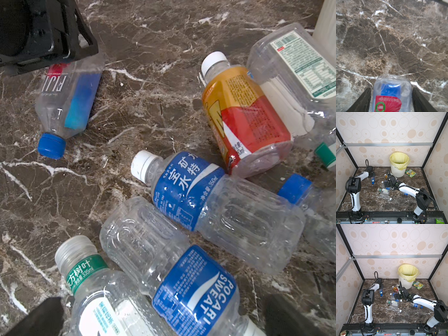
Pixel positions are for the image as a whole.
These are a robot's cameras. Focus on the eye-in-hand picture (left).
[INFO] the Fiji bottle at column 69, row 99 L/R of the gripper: left
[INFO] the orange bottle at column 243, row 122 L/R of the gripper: right
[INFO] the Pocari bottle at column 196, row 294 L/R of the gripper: right
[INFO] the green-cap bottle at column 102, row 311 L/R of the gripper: left
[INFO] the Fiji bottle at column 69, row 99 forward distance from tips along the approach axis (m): 0.233
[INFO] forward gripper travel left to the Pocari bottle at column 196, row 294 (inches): 1.9
